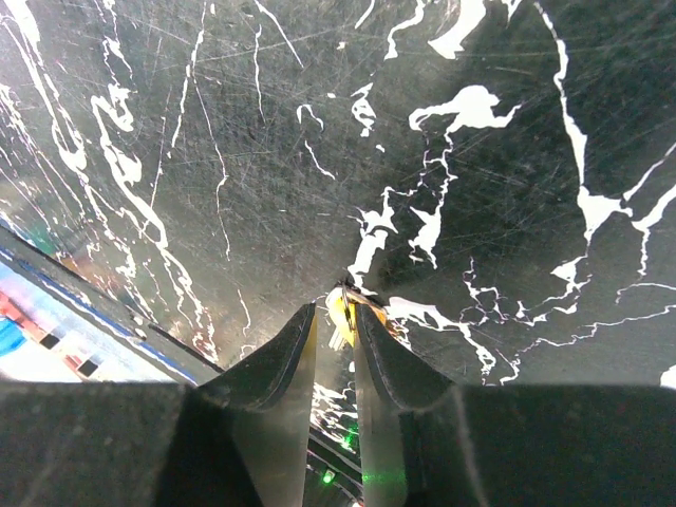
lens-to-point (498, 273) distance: 11.4 centimeters.
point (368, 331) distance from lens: 11.4 centimeters.
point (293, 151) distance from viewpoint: 12.3 centimeters.
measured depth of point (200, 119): 13.4 centimeters.
